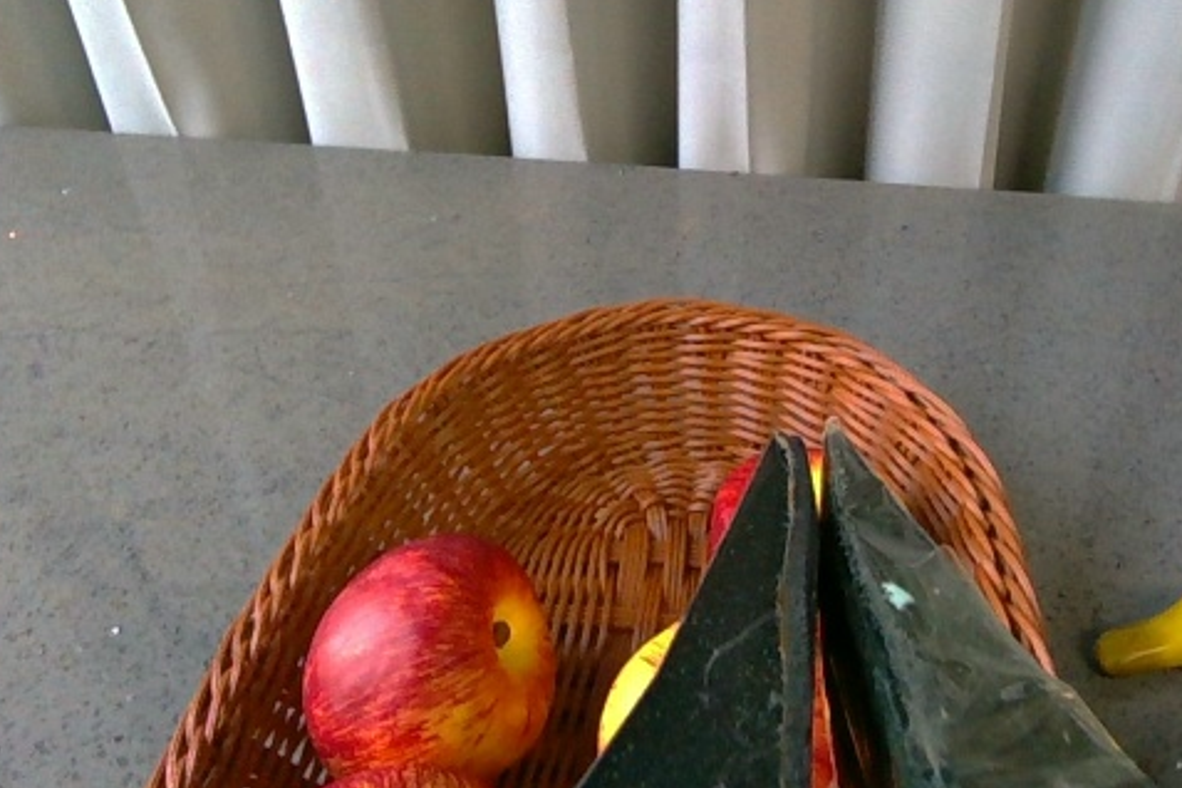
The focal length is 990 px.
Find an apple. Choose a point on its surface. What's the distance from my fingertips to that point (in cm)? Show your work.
Where the fingertips would meet: at (799, 465), depth ≈ 10.2 cm
Apple: at (432, 657), depth ≈ 25.9 cm
Ahead = object depth − fingertip depth = 25.9 − 10.2 = 15.7 cm
Right of the fingertips ≈ -8.3 cm
Down from the fingertips ≈ 8.4 cm
Straight-line distance = √(ahead² + right² + down²) = √(15.7² + (-8.3)² + 8.4²) = 19.6 cm
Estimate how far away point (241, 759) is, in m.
0.267
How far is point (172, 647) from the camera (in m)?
0.360
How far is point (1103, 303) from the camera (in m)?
0.554
